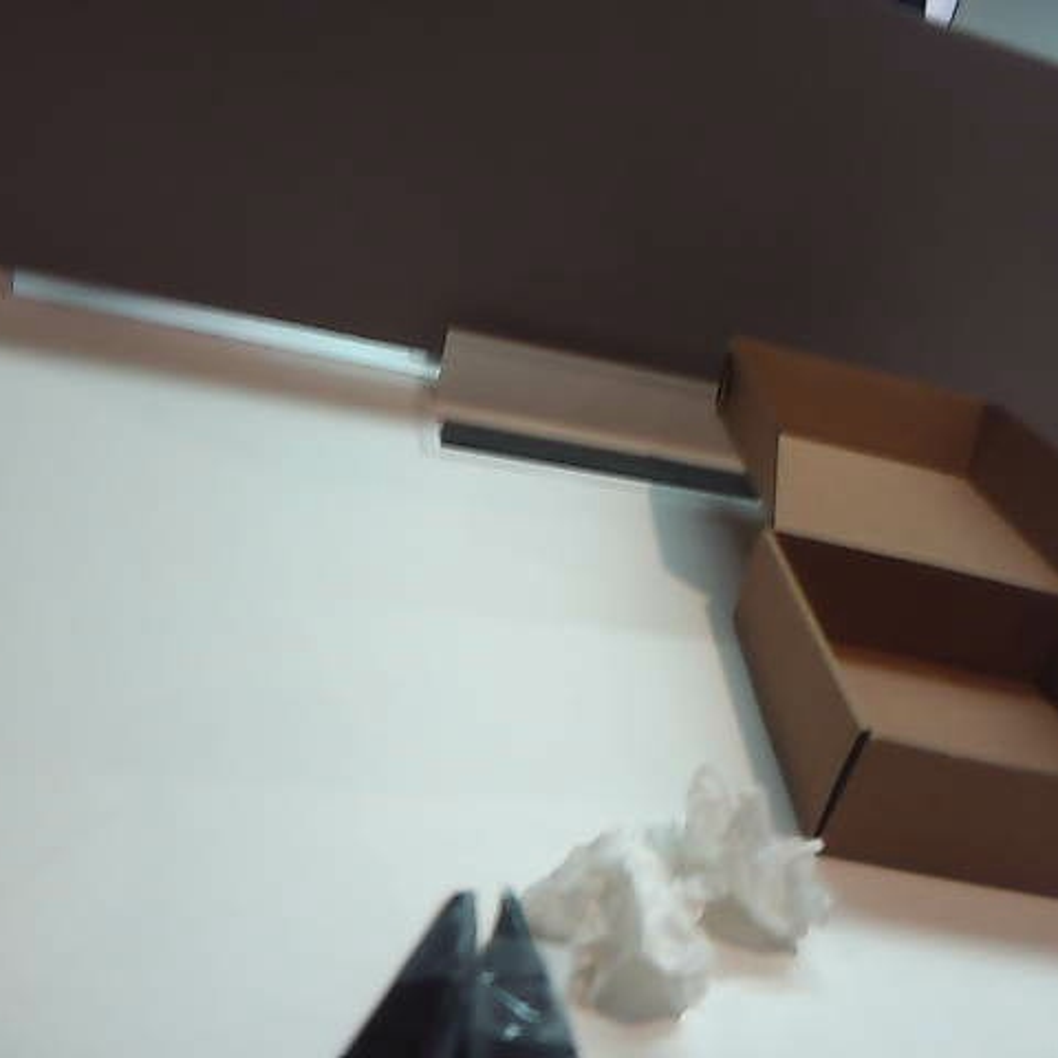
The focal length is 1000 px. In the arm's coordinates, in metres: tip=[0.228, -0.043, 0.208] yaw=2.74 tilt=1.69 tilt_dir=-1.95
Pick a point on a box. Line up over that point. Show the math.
Box: at (1006, 849)
Spot straight below the gripper: below the image
Offset right in the image ≈ 0.230 m
Offset up in the image ≈ 0.268 m
Image right, in the arm's axes = (cos(yaw), sin(yaw)) = (cos(2.74), sin(2.74)) = (-0.920, 0.391)
Image up, in the arm's axes = (-sin(yaw), cos(yaw)) = (-0.391, -0.920)
Move = offset right × image right + offset up × image up = 0.230 × (-0.920, 0.391) + 0.268 × (-0.391, -0.920) = (-0.316, -0.157) m
Target = tip + move = (0.228, -0.043) + (-0.316, -0.157) = (-0.088, -0.200) m
Length of the move = √((-0.316)² + (-0.157)²) = 0.353 m
Lined up before the move (within 0.02 m)? 0.353 ≥ 0.02, so no
